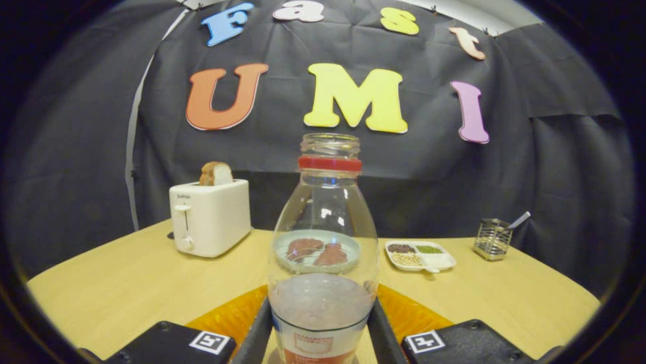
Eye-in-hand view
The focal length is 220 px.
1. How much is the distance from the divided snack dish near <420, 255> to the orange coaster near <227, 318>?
I'd say 17.2 inches.
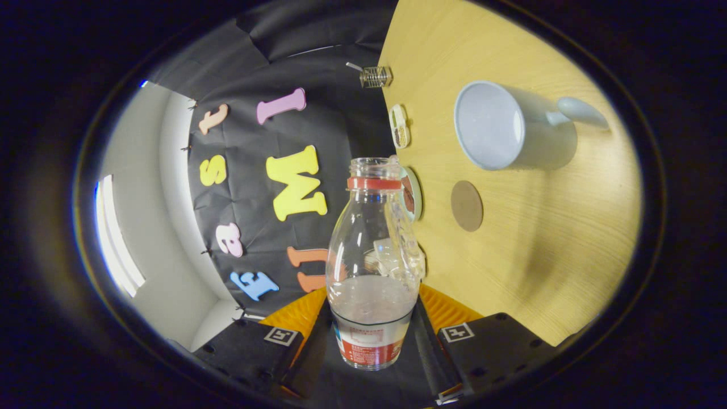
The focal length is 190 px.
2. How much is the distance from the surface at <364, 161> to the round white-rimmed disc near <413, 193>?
I'd say 18.2 inches.
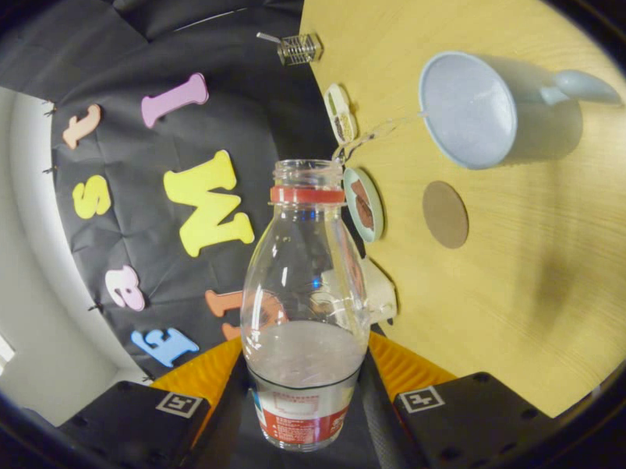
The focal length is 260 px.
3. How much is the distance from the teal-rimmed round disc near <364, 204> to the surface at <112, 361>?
I'd say 75.7 inches.
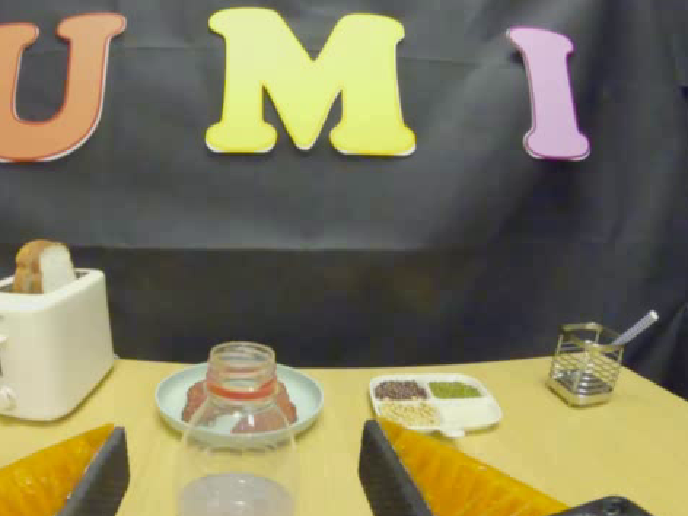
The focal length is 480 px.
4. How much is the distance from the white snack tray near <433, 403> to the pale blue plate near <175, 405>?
I'd say 12.0 inches.
